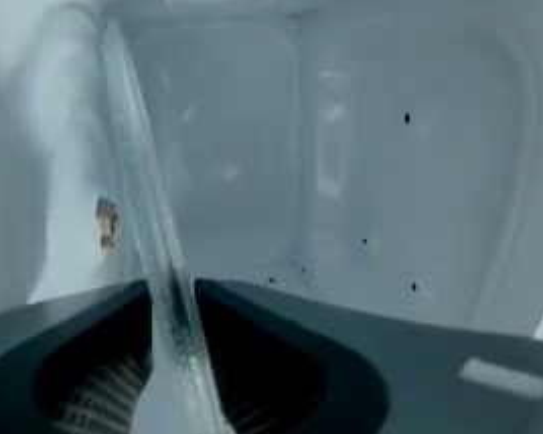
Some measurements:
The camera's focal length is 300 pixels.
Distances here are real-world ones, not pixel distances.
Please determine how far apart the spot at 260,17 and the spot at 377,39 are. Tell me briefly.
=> Somewhere around 10.4 cm.
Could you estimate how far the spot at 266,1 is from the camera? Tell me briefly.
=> 20.2 cm.
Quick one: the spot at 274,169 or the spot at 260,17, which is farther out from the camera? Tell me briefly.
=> Probably the spot at 274,169.
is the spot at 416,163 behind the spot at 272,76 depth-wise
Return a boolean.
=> False
